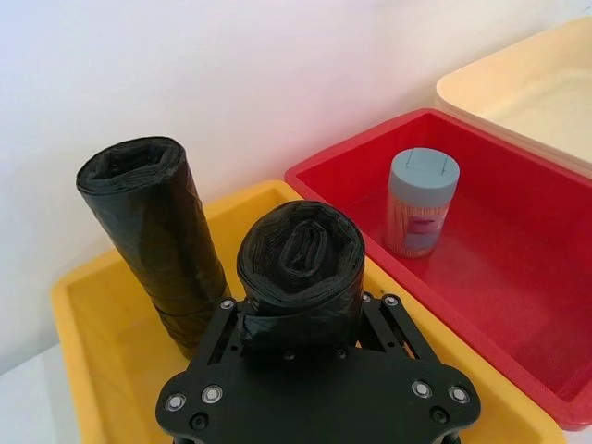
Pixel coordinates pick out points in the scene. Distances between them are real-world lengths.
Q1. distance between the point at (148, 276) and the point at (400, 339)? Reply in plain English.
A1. It comes to 4.9 in.

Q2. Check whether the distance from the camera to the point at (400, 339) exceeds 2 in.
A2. yes

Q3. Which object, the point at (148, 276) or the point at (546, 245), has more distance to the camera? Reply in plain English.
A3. The point at (546, 245), I'd say.

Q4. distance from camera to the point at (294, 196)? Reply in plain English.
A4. Roughly 11.1 in.

